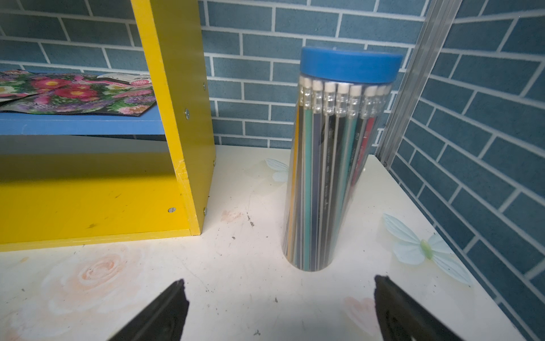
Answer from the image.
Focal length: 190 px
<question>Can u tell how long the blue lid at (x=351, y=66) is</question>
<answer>I make the blue lid at (x=351, y=66) about 6.1 cm.</answer>
